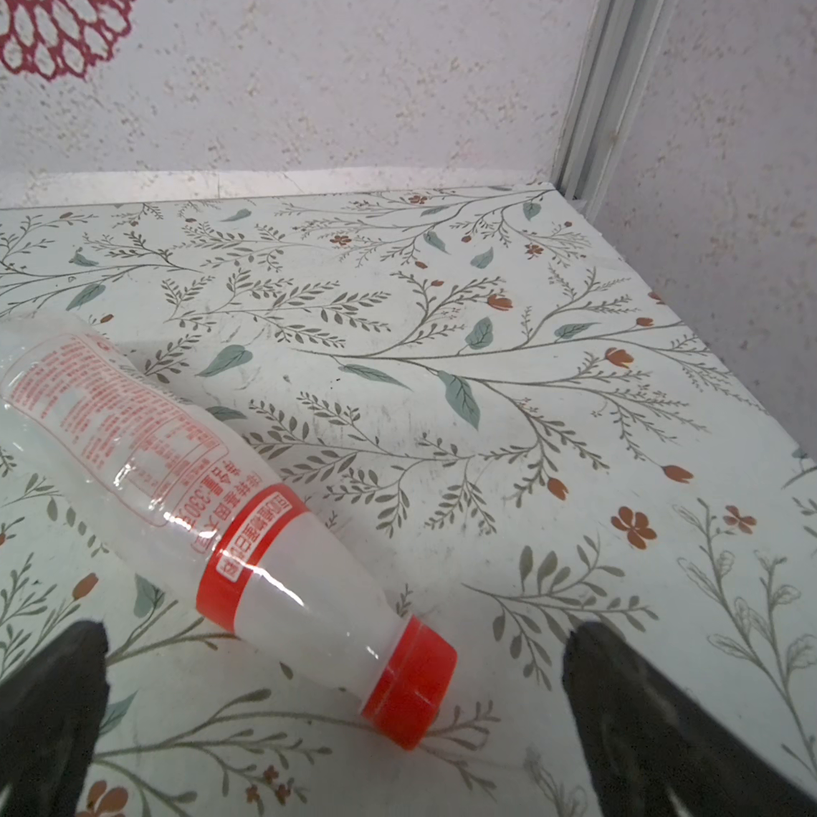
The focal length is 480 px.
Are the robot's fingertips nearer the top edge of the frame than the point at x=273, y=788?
Yes.

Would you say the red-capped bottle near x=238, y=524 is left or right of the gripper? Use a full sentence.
Relative to the end effector, the red-capped bottle near x=238, y=524 falls on the left.

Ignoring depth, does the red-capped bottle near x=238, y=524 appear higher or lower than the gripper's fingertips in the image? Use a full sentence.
In the image, the red-capped bottle near x=238, y=524 appears higher than the gripper's fingertips.

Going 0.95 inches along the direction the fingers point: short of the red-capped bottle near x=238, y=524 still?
Yes

